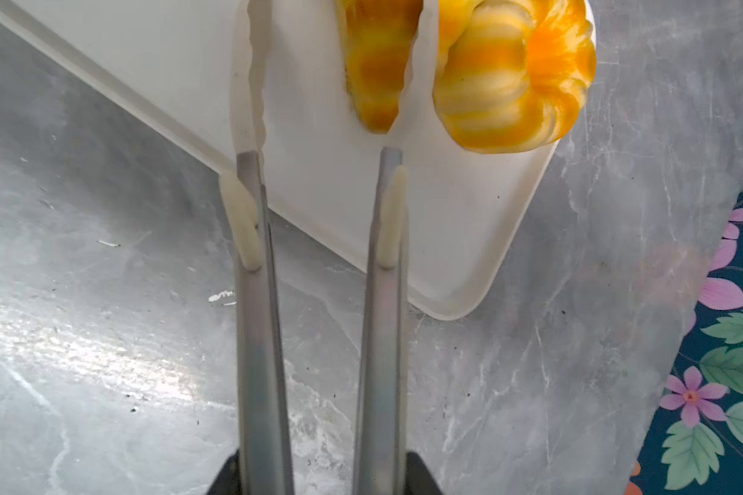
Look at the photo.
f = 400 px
**Shifting the gripper to the camera's left: is that moving closer to the croissant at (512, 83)?**
no

**Swinging the camera right or left: which one points it more at the croissant?**
right

